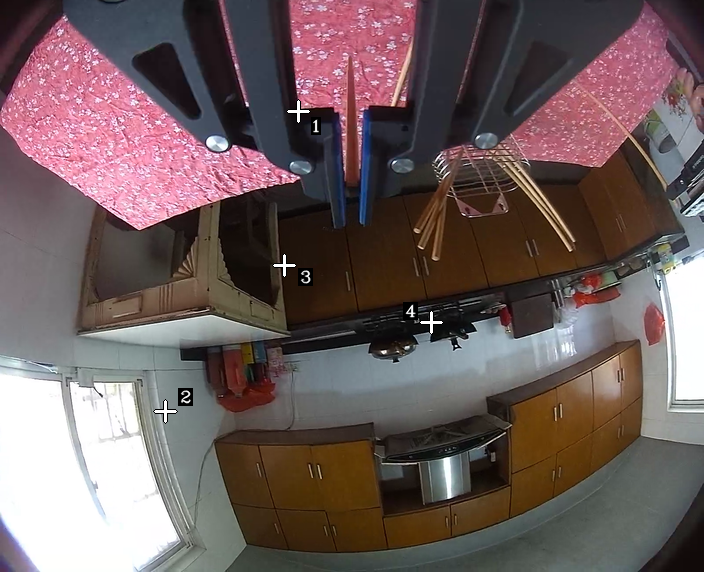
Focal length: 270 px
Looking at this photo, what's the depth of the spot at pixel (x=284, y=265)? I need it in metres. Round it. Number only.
1.5
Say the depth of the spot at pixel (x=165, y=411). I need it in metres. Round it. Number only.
1.1
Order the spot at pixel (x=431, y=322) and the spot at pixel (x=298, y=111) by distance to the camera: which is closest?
spot at pixel (x=298, y=111)
